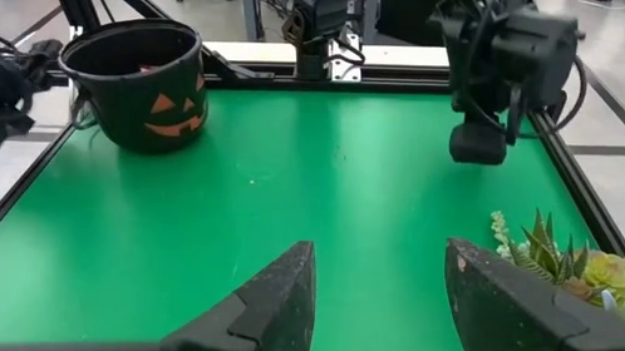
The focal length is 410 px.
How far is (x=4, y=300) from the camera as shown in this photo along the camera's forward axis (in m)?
0.430

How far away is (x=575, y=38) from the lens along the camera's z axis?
1.239 ft

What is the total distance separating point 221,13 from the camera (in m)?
3.026

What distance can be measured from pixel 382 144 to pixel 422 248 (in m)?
0.198

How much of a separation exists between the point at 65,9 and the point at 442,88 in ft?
2.006

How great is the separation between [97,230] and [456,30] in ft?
1.525

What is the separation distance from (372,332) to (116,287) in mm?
269

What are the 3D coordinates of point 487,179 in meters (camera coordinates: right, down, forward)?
(0.238, 0.006, 0.543)

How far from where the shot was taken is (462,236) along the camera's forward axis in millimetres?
473

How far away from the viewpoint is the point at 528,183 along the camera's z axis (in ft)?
1.757

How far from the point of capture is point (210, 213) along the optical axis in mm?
513

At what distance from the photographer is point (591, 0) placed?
3.307 meters

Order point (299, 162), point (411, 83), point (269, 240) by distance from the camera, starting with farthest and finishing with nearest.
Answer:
1. point (411, 83)
2. point (299, 162)
3. point (269, 240)

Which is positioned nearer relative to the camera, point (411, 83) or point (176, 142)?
point (176, 142)

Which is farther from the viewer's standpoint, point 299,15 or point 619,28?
point 619,28

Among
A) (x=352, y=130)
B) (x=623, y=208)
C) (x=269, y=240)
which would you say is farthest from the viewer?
(x=623, y=208)

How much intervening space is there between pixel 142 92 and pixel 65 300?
0.806ft

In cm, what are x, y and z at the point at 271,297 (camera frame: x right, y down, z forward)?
(-0.7, 2.2, 7.3)

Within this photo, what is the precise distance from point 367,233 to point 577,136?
6.467 ft

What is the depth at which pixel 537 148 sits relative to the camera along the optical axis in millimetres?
591

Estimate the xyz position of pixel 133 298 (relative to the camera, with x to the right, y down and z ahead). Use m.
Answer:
(-0.182, 0.127, 0.425)

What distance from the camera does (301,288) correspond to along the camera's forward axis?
88mm

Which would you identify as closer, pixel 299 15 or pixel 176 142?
pixel 176 142
